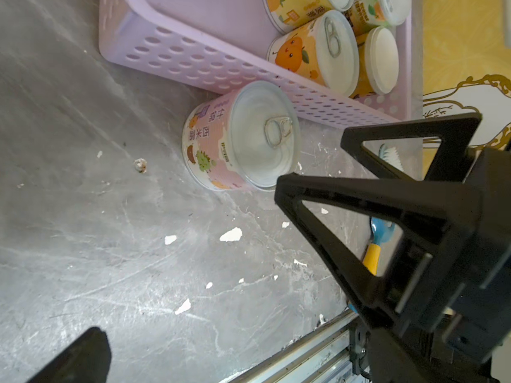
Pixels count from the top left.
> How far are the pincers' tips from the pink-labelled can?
4.8 inches
